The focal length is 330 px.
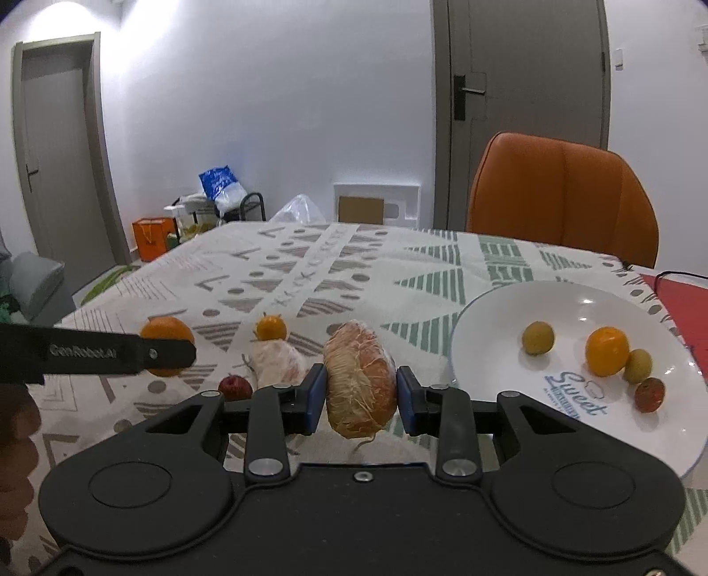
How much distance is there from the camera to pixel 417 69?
51.67 inches

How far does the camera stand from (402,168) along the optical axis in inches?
62.37

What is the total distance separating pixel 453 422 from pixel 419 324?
0.664ft

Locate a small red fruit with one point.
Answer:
(236, 387)

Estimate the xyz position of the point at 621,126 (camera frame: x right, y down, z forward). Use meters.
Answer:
(1.175, -0.755, 1.015)

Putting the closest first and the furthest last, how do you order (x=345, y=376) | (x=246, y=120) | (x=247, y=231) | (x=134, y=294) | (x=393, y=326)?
(x=345, y=376) → (x=393, y=326) → (x=134, y=294) → (x=247, y=231) → (x=246, y=120)

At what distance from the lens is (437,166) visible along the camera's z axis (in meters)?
1.53

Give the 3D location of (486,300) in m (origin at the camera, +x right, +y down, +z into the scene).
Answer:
(0.095, 0.006, 0.246)

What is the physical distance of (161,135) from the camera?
5.990 ft

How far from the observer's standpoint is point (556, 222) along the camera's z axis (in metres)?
0.64

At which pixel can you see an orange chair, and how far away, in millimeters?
(562, 195), 623 millimeters

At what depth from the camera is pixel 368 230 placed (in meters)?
0.49

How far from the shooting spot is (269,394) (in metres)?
0.09

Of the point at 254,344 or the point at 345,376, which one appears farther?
the point at 254,344

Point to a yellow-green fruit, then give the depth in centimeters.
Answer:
(538, 338), 22.3 centimeters

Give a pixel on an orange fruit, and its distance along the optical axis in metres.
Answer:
[271,327], 0.254 metres

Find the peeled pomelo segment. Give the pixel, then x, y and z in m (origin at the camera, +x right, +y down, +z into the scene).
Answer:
[359,382], at (-0.001, 0.034, 0.123)

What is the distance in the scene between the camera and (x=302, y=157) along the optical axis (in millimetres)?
1697

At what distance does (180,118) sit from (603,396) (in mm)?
2426

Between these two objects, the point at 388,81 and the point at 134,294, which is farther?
the point at 388,81

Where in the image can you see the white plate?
(496, 337)

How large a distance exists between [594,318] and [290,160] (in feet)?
5.84

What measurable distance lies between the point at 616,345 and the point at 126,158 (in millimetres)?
2998
